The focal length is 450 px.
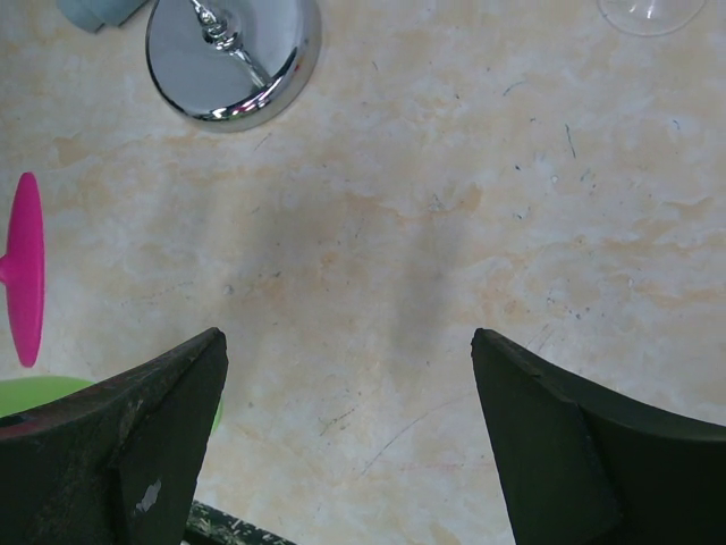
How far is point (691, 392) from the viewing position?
278mm

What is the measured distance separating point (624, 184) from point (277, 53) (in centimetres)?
26.5

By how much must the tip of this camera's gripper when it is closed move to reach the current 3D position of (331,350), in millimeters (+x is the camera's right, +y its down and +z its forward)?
(-19, 34, 180)

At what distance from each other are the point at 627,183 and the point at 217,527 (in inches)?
15.27

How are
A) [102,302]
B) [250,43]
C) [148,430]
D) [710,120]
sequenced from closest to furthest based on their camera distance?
[148,430]
[710,120]
[250,43]
[102,302]

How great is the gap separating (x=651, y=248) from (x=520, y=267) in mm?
84

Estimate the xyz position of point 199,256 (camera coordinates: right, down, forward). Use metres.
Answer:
(-0.132, -0.016, 0.357)

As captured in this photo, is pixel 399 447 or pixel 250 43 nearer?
pixel 399 447

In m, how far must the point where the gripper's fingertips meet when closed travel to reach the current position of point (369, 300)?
0.176

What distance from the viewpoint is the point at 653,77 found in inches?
11.60

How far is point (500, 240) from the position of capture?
0.308 m

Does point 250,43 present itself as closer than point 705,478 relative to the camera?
No

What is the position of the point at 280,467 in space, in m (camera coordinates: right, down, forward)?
(-0.061, 0.143, 0.331)

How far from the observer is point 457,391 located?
0.308 metres

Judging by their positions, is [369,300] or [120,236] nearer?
[369,300]

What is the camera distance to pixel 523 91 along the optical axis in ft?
1.023

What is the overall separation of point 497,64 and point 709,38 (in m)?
0.134

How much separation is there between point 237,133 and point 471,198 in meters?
0.192

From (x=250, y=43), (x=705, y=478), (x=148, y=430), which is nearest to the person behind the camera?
(x=705, y=478)

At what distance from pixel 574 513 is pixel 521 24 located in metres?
0.332

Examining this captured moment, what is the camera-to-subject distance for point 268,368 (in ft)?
1.110

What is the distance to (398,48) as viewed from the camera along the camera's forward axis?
33.3 cm

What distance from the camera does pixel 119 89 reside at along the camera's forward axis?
0.384 m

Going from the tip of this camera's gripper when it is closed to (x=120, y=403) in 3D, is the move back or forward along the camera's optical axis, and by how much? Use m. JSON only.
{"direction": "back", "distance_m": 0.065}

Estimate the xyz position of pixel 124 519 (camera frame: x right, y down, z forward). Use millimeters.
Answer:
(-45, 45, 82)

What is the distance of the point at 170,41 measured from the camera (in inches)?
13.90

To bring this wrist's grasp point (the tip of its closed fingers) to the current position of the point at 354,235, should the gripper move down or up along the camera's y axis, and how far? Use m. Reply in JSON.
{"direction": "up", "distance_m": 0.050}
